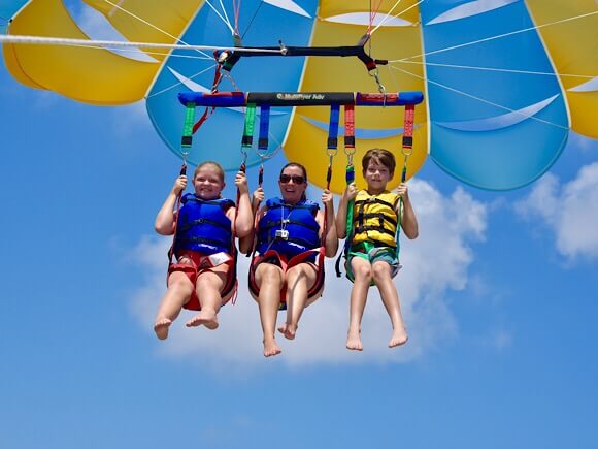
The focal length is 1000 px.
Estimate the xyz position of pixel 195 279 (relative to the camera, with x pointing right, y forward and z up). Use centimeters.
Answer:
(-56, 544, -30)

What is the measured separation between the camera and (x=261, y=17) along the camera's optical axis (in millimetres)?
7030

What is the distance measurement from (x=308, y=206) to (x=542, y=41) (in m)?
2.35

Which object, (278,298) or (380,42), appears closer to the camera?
(278,298)

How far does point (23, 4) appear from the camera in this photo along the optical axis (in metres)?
6.17

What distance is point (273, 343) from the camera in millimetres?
5105

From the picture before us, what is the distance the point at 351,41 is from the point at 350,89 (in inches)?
13.5

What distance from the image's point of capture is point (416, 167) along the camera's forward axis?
6.99 metres

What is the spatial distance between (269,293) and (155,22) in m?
2.45

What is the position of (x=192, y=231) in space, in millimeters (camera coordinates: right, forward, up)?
(-593, 5563, -40)

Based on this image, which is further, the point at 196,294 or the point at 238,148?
the point at 238,148

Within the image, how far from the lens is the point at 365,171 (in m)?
5.83

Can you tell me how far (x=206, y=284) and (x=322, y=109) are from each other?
2346 millimetres

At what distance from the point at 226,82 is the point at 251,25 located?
1.44ft

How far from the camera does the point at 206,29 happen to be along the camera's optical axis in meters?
6.97

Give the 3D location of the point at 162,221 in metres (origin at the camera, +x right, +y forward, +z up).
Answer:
(-0.75, 5.52, 0.02)

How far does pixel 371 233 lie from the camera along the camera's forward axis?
5541mm

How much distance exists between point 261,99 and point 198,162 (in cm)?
121

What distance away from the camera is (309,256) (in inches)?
218

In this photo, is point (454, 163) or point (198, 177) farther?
point (454, 163)

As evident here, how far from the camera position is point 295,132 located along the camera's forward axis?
724 centimetres
